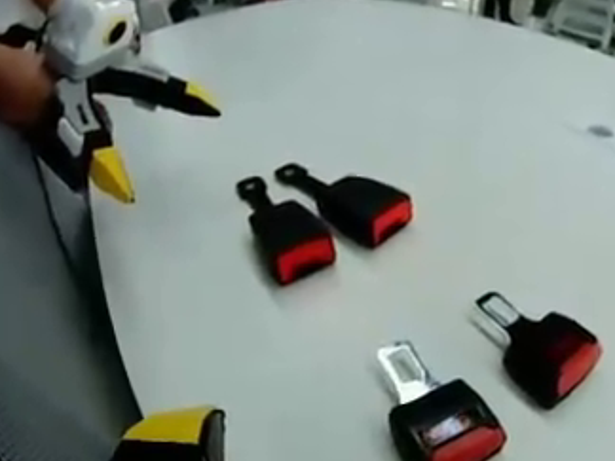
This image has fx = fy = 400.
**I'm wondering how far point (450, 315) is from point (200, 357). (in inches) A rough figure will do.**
7 in.

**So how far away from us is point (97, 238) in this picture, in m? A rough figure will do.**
0.38 m.

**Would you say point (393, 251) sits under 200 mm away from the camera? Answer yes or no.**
No.

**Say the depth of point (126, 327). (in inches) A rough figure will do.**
11 in.

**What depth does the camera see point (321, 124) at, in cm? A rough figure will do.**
52 cm.

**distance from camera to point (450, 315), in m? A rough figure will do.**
0.26 m.

